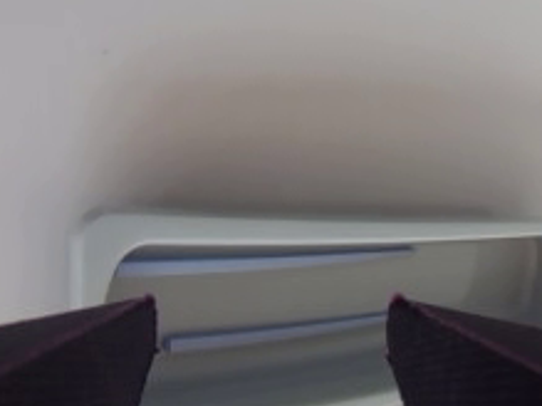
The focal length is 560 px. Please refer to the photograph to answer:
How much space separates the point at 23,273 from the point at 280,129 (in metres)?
0.135

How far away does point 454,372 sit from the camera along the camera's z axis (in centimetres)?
8.6

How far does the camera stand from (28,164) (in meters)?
0.204

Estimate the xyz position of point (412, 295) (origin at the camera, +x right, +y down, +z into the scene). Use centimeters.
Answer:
(8.5, 5.7, 33.2)

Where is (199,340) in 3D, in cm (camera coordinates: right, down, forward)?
(-3.3, 6.3, 25.0)

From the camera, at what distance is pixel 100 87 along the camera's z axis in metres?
0.217

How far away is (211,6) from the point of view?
9.47 inches

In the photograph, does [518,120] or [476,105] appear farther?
[518,120]

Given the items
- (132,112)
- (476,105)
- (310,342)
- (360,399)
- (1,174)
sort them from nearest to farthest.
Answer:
1. (1,174)
2. (132,112)
3. (360,399)
4. (310,342)
5. (476,105)

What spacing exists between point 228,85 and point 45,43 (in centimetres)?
8.5

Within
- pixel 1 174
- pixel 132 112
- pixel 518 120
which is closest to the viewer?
pixel 1 174

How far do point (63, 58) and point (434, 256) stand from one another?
0.243 meters

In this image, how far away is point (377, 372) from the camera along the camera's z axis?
0.914ft

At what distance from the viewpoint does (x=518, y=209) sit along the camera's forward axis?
39.5 cm

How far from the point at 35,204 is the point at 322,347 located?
0.164 m

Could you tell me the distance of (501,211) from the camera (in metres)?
0.381

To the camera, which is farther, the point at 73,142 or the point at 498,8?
the point at 498,8

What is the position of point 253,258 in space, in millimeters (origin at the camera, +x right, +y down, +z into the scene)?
(-8, 26, 263)

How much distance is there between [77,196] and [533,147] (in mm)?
336

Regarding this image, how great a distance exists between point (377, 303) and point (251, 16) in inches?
6.80

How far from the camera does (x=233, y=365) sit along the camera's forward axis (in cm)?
25.9

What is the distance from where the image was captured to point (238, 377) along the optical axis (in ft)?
0.831

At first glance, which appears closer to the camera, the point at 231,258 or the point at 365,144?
the point at 231,258
